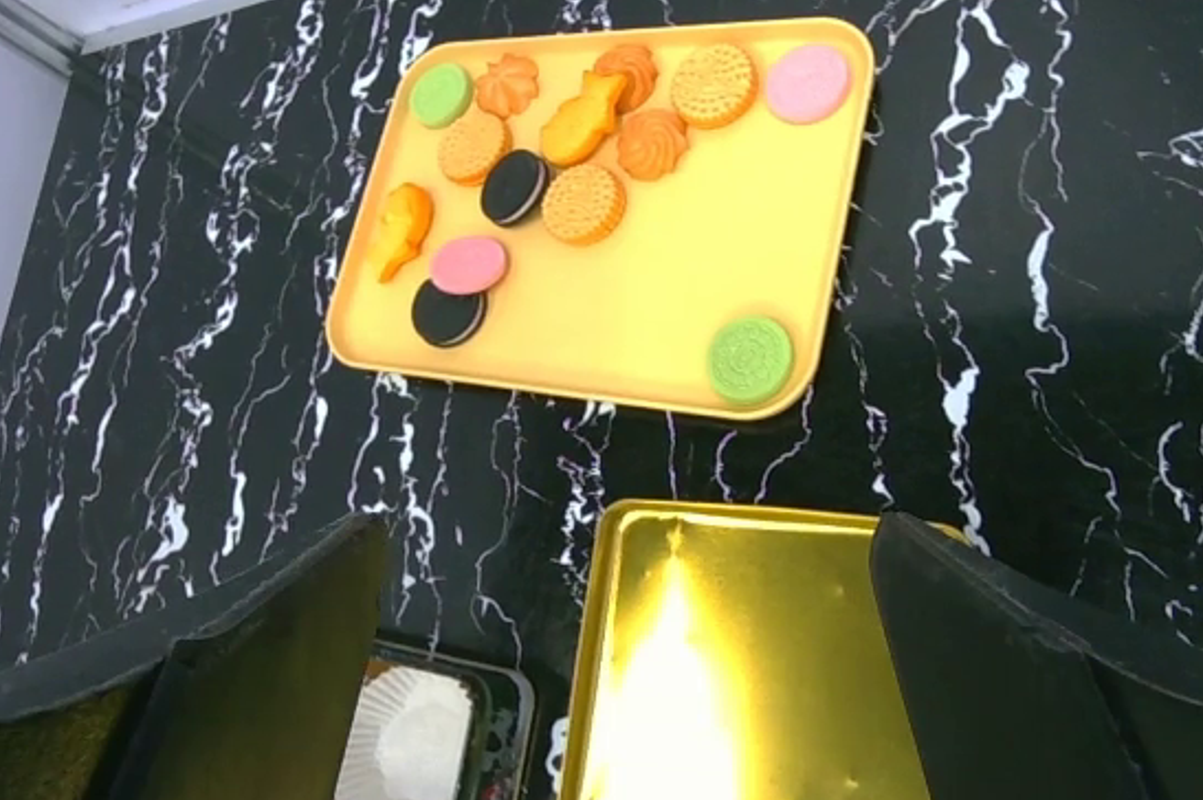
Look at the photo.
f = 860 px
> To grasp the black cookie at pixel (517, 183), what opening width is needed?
about 2 inches
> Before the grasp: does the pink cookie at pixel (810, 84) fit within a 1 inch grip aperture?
nope
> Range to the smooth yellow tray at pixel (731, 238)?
about 18 inches
